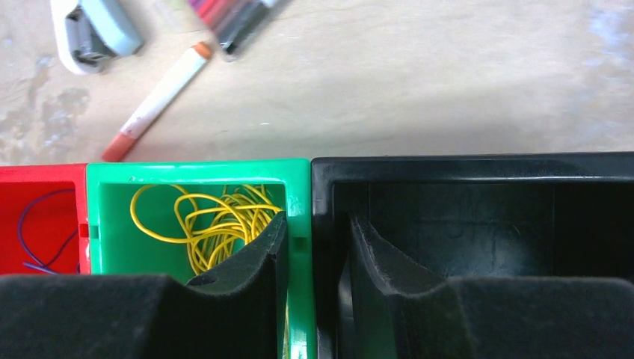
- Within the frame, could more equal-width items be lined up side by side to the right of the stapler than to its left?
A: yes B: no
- A
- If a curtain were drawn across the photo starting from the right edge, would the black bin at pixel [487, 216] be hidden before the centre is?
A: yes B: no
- A
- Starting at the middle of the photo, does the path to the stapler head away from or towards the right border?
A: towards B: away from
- B
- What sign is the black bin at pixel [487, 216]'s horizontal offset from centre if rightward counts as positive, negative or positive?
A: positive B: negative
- A
